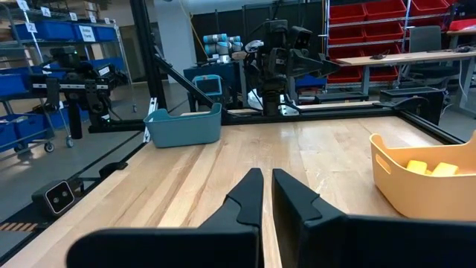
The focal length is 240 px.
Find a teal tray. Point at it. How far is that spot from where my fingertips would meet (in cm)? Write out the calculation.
Where the fingertips would meet: pixel (262, 176), depth ≈ 10.9 cm
Teal tray: pixel (192, 129), depth ≈ 61.7 cm
Ahead = object depth - fingertip depth = 61.7 - 10.9 = 50.8 cm
Right of the fingertips ≈ -12.9 cm
Down from the fingertips ≈ -3.2 cm
Straight-line distance = √(ahead² + right² + down²) = √(50.8² + (-12.9)² + (-3.2)²) = 52.5 cm
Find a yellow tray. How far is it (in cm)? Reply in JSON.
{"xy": [425, 196], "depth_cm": 28.7}
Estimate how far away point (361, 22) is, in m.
3.657
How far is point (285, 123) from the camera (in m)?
0.732
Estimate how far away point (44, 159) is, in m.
2.827
